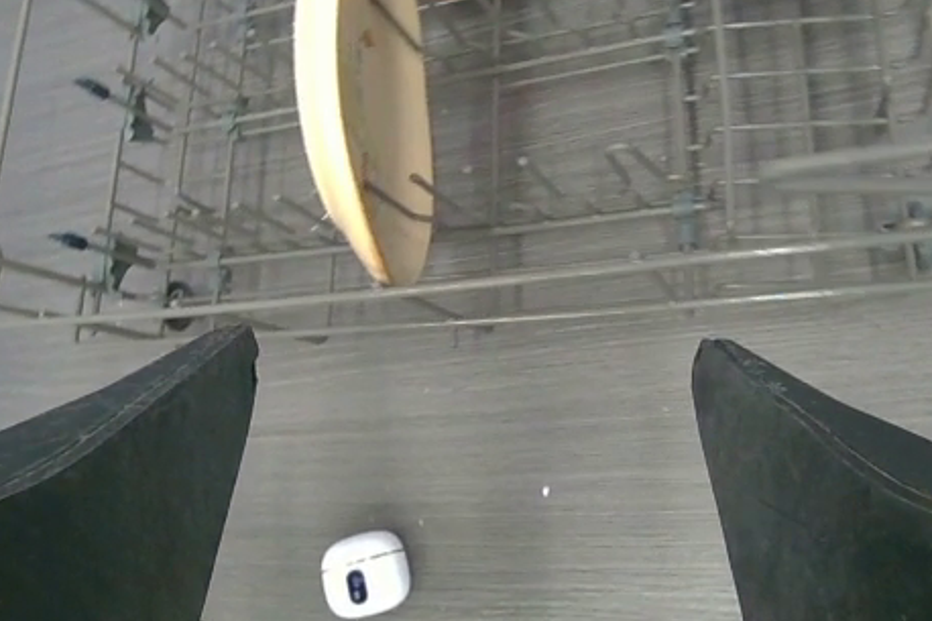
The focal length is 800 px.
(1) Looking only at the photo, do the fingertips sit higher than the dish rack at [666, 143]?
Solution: no
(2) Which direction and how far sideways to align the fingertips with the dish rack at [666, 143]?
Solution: 10.7cm right
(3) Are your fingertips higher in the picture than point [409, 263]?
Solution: no
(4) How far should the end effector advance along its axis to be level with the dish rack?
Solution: 27.1cm
